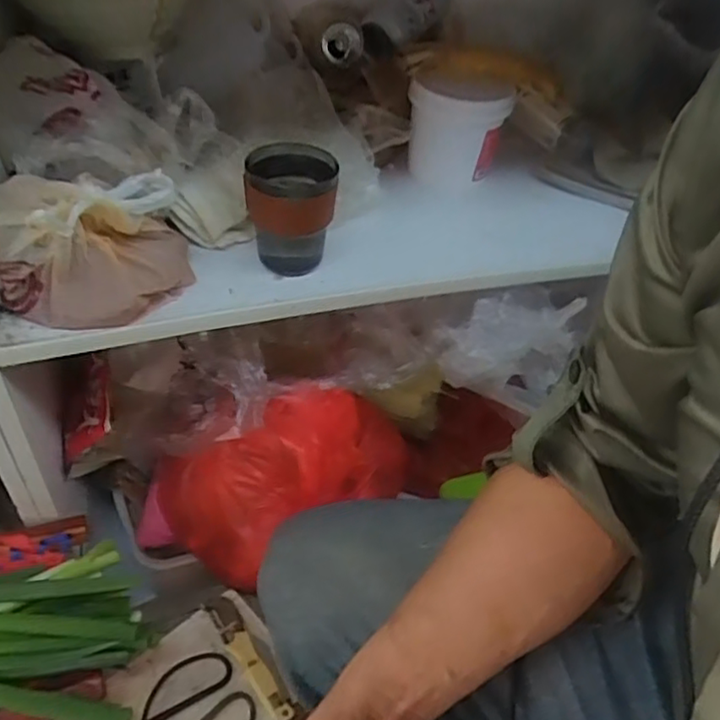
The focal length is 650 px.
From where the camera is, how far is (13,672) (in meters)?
0.58

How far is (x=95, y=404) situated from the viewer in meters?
0.77

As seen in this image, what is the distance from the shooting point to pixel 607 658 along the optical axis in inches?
16.32

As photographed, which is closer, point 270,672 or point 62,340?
point 62,340

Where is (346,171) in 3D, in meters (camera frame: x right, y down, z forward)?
(-0.014, -0.202, 0.691)

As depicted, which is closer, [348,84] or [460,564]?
[460,564]

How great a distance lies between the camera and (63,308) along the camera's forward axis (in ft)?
1.86

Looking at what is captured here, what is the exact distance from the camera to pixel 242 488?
71.8cm

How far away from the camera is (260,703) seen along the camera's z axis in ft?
2.18

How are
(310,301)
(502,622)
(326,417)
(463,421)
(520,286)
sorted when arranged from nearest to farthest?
(502,622) → (310,301) → (520,286) → (326,417) → (463,421)

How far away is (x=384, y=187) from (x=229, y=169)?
0.18 meters

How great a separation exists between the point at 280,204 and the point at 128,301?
16.2 cm

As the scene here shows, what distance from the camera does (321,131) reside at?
0.69m

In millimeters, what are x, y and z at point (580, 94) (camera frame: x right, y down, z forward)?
(282, -341, 830)

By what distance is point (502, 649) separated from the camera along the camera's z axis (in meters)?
0.41

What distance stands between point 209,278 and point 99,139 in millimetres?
156

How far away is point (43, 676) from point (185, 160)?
50.0cm

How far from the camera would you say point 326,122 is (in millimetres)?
699

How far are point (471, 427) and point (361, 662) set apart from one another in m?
0.61

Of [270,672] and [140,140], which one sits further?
[270,672]

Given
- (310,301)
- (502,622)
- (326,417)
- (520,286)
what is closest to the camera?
(502,622)

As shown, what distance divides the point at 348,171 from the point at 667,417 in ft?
1.53

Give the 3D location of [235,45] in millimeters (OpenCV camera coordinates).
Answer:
(-131, -331, 680)
